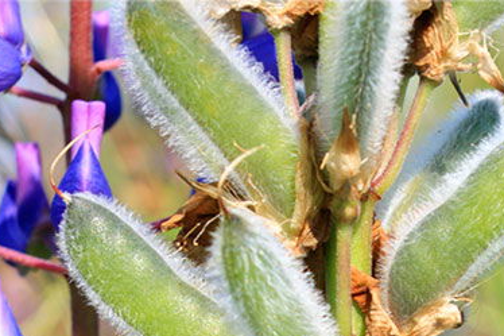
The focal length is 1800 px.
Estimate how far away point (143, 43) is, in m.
0.157
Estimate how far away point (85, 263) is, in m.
0.161
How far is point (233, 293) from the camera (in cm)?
14.6
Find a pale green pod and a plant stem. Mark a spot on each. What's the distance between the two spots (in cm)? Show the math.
Pale green pod: pixel (166, 311), depth ≈ 15.8 cm
Plant stem: pixel (404, 138), depth ≈ 16.0 cm
Offset in the image plane ≈ 2.6 cm
Depth offset = 16.0 - 15.8 = 0.2 cm
Distance = √(offset in the image plane² + depth offset²) = √(2.6² + 0.2²) = 2.6 cm
